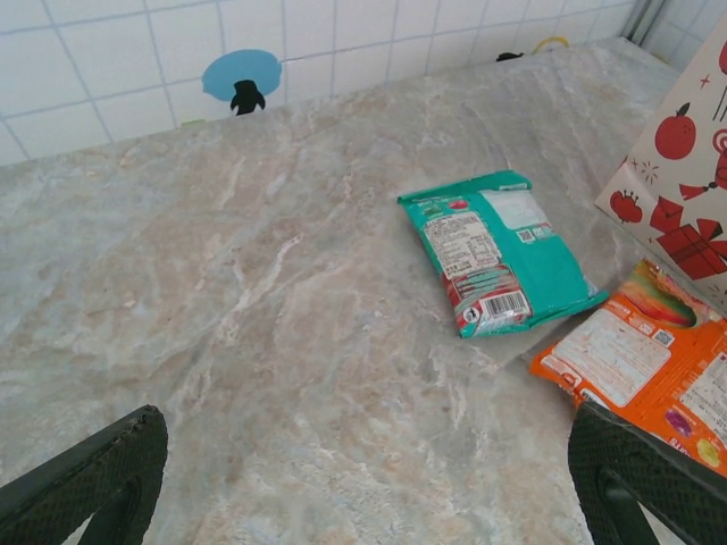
Prompt: Two claims: the orange packet at column 648, row 358 is to the left of the teal packet at column 511, row 275, or the orange packet at column 648, row 358 is to the right of the teal packet at column 511, row 275, from the camera's view. Which direction appears in the true claim: right or left?
Response: right

Prompt: Which vertical edge of the frame is the closest one to the orange packet at column 648, row 358, left or right?
Response: right

Prompt: If the wrist turned the camera away from the teal packet at column 511, row 275, would it be turning left or right?
Response: left

